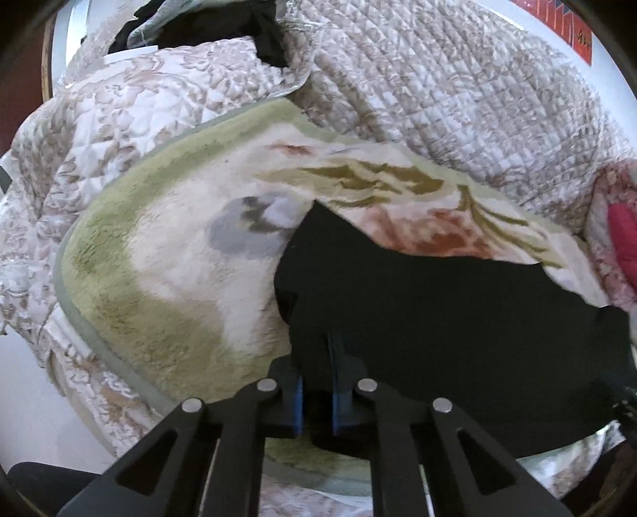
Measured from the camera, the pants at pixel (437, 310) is 15.8cm away.
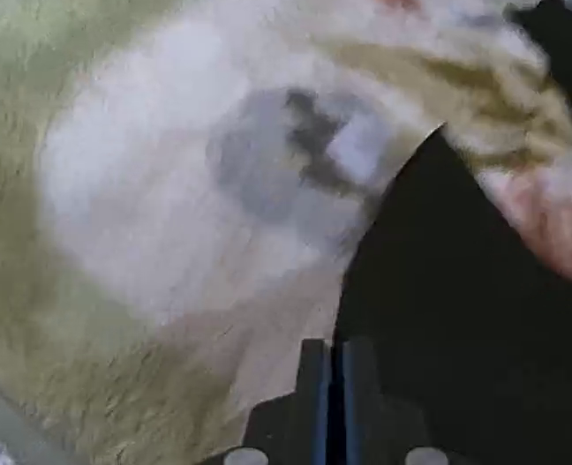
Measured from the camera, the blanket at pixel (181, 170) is 19.2cm away.
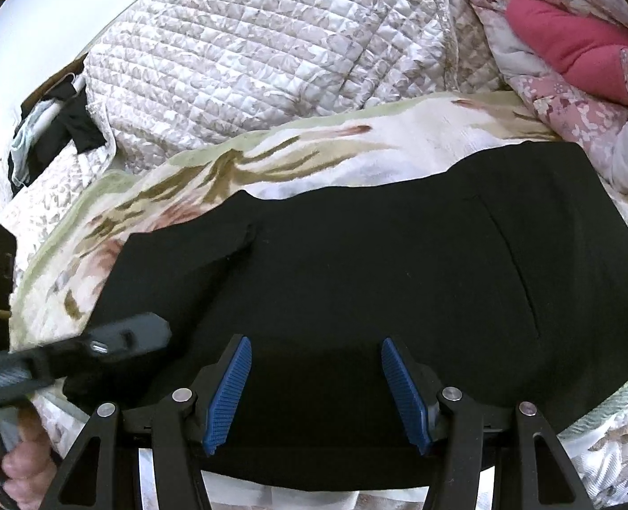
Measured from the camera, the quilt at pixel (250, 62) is 41.5cm away.
